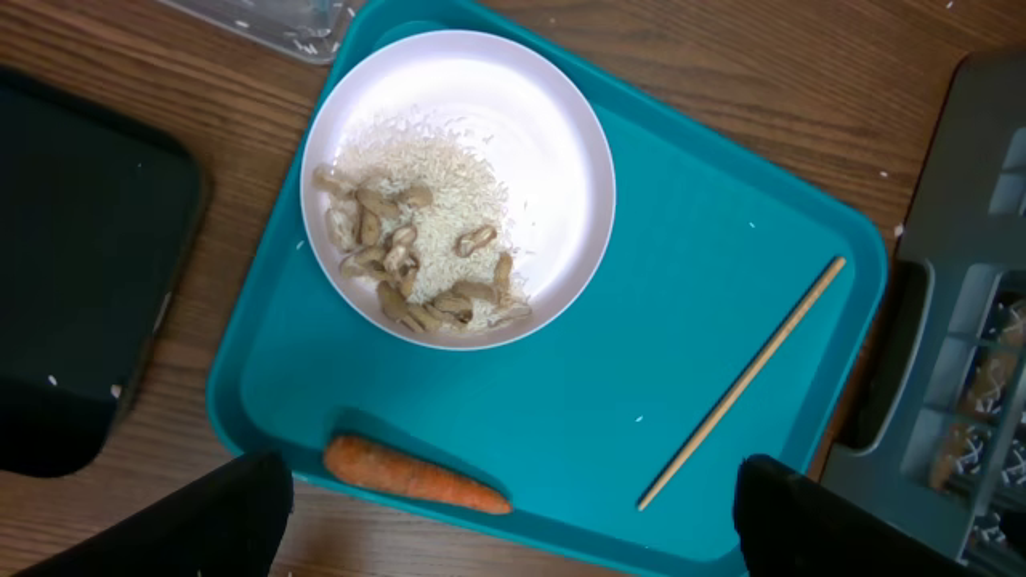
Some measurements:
(1) With the gripper fingers opening to 0.3 m, is the large white bowl at (x=465, y=72) too wide to fit between them?
Solution: no
(2) Relative to the carrot at (x=364, y=464), how far left/right, up/down and forward/back is the large white bowl at (x=465, y=72), using the camera's directions?
Solution: right 0.060 m, then up 0.233 m, then forward 0.000 m
